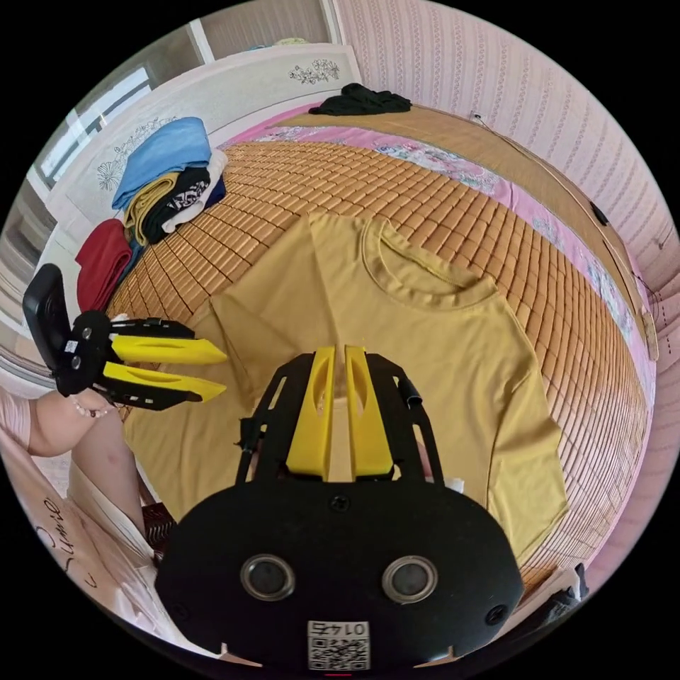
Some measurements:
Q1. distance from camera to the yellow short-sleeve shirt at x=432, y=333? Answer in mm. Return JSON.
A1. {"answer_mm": 226}

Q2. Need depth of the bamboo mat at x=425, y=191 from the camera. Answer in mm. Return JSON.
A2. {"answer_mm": 307}

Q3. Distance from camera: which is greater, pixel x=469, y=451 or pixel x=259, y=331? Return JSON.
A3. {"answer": "pixel x=259, y=331"}

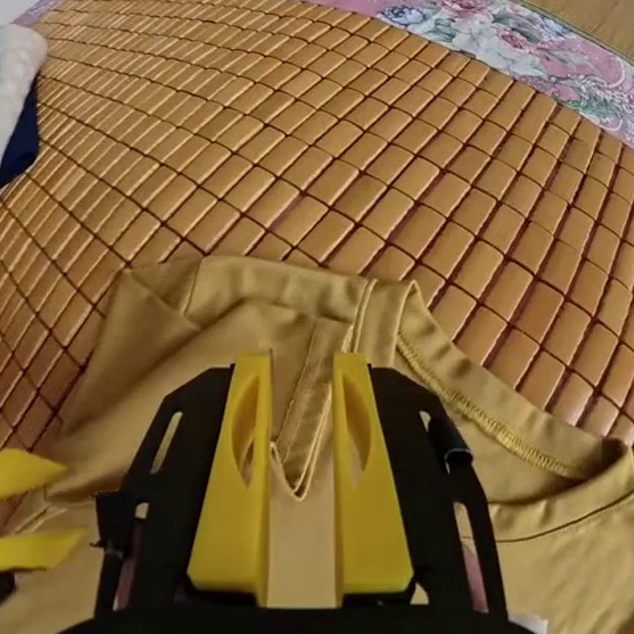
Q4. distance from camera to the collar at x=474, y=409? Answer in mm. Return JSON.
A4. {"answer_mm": 205}

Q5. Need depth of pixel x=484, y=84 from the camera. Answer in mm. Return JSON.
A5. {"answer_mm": 306}

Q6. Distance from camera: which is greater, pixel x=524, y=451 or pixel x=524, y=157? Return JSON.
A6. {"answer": "pixel x=524, y=157"}

